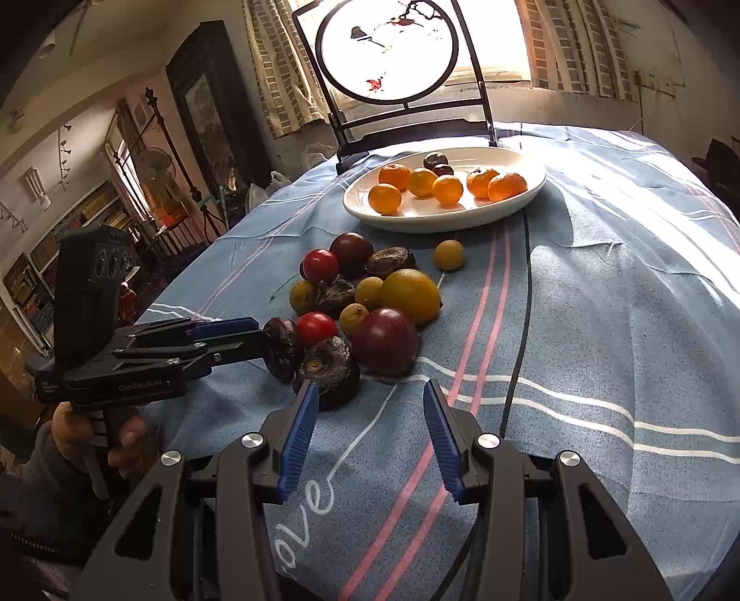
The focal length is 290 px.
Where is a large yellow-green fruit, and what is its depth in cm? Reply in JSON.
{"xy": [407, 291], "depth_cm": 17.8}
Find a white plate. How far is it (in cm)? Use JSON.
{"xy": [466, 213], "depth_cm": 22.3}
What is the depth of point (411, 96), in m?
0.467
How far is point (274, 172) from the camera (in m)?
1.248
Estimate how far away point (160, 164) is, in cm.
157.9
